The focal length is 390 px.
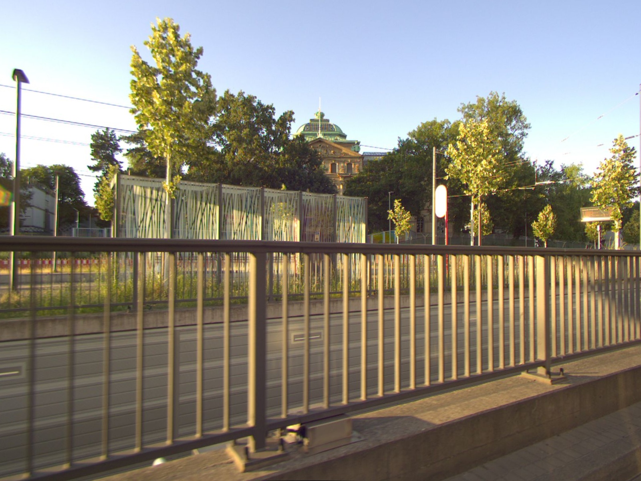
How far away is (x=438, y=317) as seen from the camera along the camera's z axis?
10.1m

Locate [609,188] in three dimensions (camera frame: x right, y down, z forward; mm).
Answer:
(13396, -2318, 18634)

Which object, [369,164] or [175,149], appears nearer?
[175,149]

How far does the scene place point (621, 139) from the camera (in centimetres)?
1841

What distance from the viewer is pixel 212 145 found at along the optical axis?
27.5ft

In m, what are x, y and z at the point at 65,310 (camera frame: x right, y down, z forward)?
(-3.91, 1.03, 5.94)

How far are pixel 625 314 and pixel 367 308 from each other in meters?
5.21

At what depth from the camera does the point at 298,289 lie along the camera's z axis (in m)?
8.00

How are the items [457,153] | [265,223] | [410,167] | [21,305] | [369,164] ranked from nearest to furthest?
1. [21,305]
2. [265,223]
3. [457,153]
4. [410,167]
5. [369,164]

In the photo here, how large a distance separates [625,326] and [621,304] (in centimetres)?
21

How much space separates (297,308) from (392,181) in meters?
53.7

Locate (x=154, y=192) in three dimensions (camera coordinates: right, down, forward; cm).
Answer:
(-398, -110, 933)

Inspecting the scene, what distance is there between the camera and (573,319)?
3.52 metres

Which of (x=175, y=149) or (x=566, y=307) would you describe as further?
(x=175, y=149)

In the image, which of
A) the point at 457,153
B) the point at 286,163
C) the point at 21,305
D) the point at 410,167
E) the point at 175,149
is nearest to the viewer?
the point at 21,305

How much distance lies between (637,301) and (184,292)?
675cm

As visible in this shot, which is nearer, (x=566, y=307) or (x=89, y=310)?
(x=566, y=307)

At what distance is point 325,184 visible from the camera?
52.1m

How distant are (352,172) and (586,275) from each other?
249 feet

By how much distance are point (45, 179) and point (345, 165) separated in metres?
55.9

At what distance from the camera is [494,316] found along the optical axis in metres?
11.1

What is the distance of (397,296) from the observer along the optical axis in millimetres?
9219

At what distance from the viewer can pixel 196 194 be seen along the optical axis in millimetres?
9927
